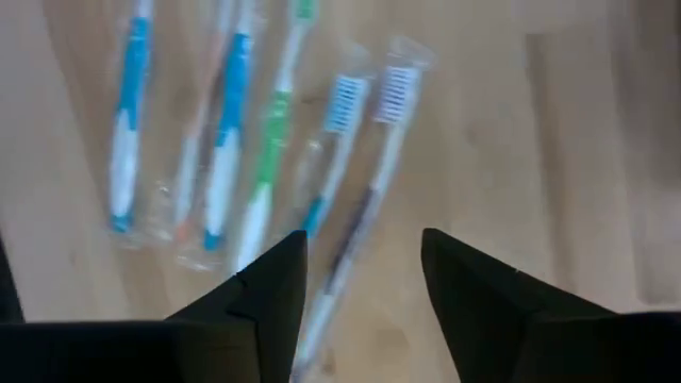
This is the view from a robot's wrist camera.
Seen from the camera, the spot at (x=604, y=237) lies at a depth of 0.19 meters.
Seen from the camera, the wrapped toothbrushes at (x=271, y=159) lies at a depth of 0.19 meters.
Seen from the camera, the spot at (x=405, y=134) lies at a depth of 0.19 meters.
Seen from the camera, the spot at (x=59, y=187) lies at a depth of 0.20 meters.
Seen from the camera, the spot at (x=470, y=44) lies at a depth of 0.18 meters.
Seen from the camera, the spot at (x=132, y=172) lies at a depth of 0.20 meters.
